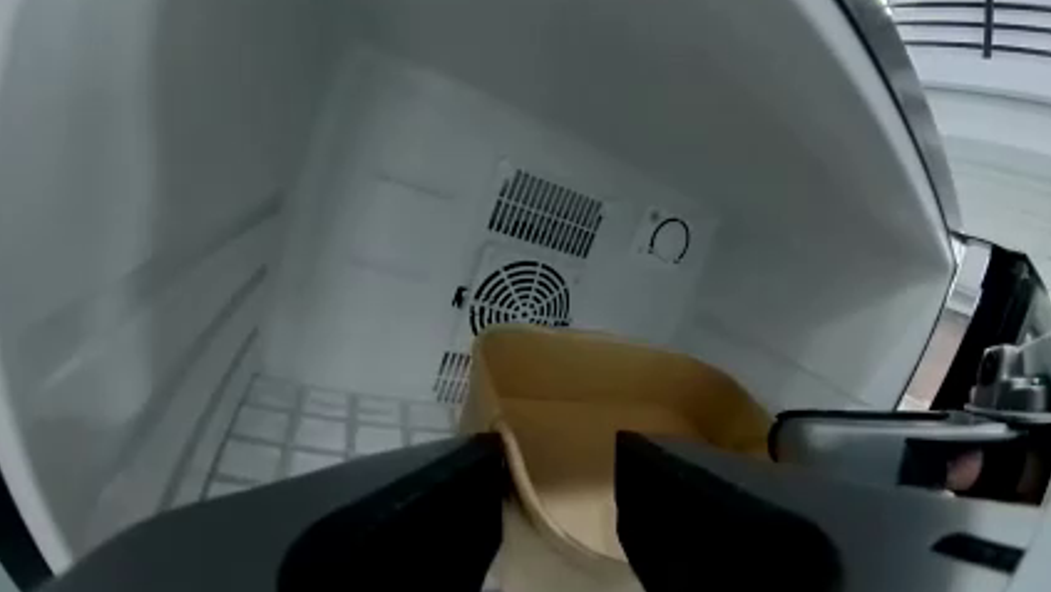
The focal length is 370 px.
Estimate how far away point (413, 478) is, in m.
0.07
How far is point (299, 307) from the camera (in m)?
0.22
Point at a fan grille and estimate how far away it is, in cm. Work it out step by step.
Location: (518, 302)
Edge pixels: (474, 300), (568, 289)
Size in the image = sqrt((568 - 474)^2 + (300 - 289)^2) = 95 px
True size ≈ 7.2 cm
Distance from the camera = focal length * true size / size in the image = 370 * 7.2 / 95 = 28.0 cm
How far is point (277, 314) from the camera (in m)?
0.21
